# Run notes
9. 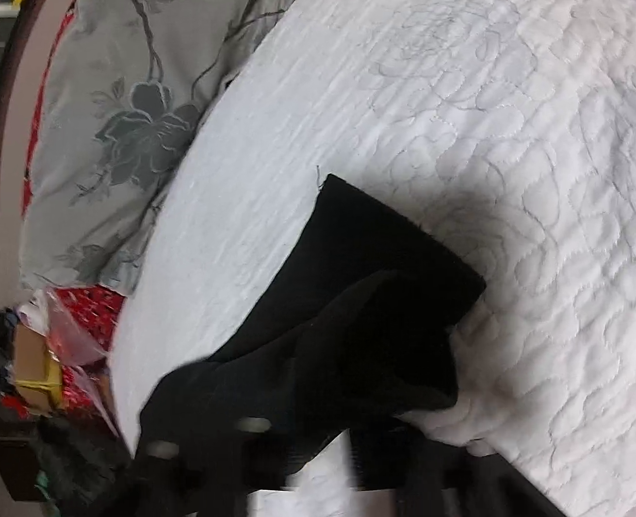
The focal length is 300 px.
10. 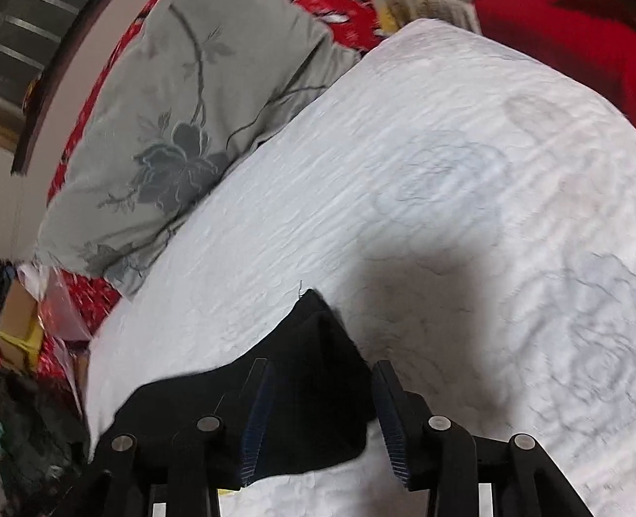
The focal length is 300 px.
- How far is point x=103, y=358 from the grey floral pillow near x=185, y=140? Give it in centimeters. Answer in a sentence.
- From point x=103, y=358 to the grey floral pillow near x=185, y=140 it is 57.8 centimeters.
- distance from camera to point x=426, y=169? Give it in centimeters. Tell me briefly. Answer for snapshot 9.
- Point x=426, y=169 appears at a camera distance of 13.7 centimeters.
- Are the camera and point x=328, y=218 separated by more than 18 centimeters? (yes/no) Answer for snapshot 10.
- yes
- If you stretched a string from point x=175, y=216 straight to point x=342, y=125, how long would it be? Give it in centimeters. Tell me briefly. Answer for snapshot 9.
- The straight-line distance between point x=175, y=216 and point x=342, y=125 is 26.8 centimeters.
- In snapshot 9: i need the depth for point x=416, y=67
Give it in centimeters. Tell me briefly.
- Point x=416, y=67 sits 14.3 centimeters from the camera.
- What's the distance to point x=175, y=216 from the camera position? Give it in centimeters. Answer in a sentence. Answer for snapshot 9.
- The estimated depth of point x=175, y=216 from the camera is 35.4 centimeters.
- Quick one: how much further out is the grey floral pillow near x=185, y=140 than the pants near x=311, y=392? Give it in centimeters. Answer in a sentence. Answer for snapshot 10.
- With the pants near x=311, y=392 set to zero depth, the grey floral pillow near x=185, y=140 sits at 18.2 centimeters.
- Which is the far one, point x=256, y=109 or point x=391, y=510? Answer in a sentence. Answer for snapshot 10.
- Of point x=256, y=109 and point x=391, y=510, the more remote from the camera is point x=256, y=109.
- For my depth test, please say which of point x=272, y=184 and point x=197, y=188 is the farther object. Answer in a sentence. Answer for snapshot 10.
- Between point x=272, y=184 and point x=197, y=188, the greater distance from the camera belongs to point x=197, y=188.
